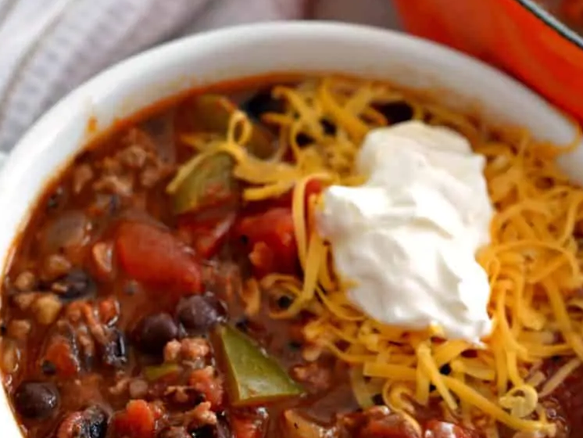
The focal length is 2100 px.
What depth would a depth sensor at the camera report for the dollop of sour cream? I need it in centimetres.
Roughly 39.1 cm
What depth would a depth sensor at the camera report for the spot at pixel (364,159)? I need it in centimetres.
Roughly 40.8 cm
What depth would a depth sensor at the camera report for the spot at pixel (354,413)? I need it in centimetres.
Roughly 38.0 cm
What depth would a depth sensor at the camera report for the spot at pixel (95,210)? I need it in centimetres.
Roughly 40.7 cm
